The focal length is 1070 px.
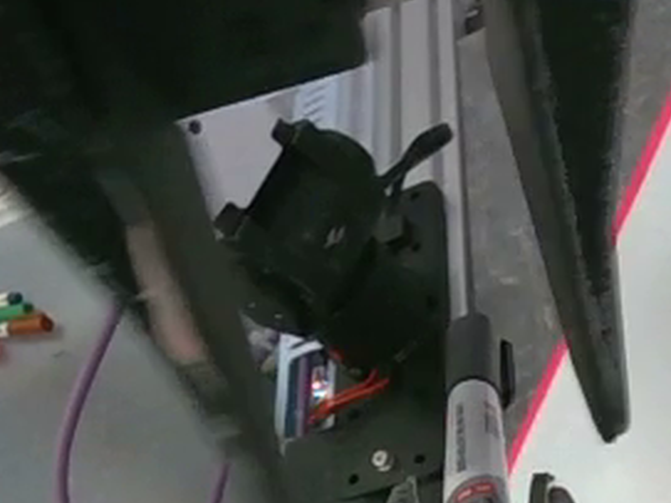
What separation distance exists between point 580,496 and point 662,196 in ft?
0.374

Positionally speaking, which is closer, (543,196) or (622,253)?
(543,196)

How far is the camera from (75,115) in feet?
0.476

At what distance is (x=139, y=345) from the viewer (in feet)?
2.440

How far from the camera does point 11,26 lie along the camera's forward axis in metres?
0.136

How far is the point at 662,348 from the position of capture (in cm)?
35.3

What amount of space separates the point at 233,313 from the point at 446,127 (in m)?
0.504

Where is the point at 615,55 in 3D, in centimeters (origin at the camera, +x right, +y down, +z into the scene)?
(3.9, -2.7, 14.7)

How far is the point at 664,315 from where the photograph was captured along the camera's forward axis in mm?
353

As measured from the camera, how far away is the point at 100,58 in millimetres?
154

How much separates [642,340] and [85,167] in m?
0.260

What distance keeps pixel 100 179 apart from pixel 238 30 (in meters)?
0.041

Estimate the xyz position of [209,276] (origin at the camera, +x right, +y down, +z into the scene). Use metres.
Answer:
(-0.019, 0.004, 0.171)

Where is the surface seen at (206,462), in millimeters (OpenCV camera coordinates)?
(-74, 125, 642)

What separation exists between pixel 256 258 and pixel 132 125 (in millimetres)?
344

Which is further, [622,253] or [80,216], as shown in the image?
[622,253]

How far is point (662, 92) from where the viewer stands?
0.597 meters

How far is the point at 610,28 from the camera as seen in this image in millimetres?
145

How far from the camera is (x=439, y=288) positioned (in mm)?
603

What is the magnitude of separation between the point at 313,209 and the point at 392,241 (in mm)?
126
